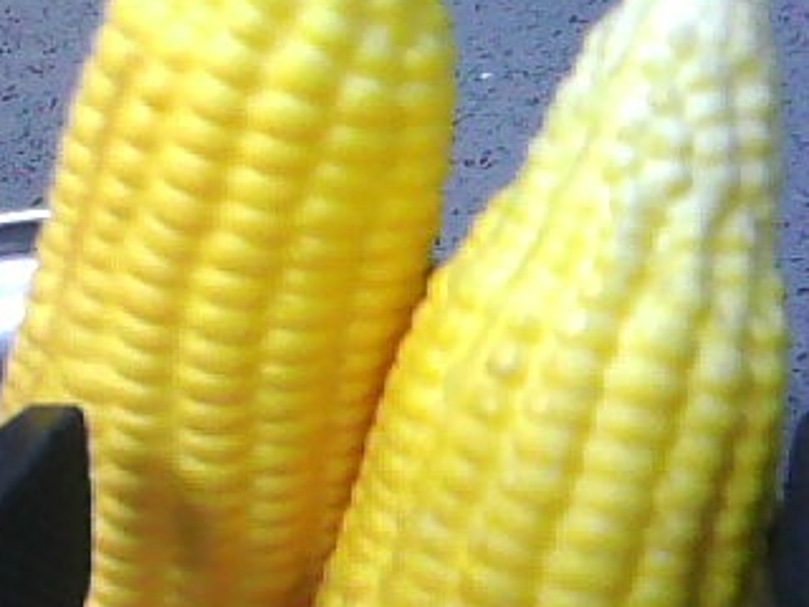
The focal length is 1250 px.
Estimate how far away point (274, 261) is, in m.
0.117
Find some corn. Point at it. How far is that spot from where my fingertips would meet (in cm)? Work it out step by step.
Where the fingertips would meet: pixel (450, 501), depth ≈ 12.0 cm
Corn: pixel (254, 165), depth ≈ 11.4 cm
Ahead = object depth − fingertip depth = 11.4 − 12.0 = -0.6 cm
Right of the fingertips ≈ -1.8 cm
Down from the fingertips ≈ -3.2 cm
Distance = √(ahead² + right² + down²) = √((-0.6)² + (-1.8)² + (-3.2)²) = 3.7 cm
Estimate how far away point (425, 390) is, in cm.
11.6
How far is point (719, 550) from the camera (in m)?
0.111
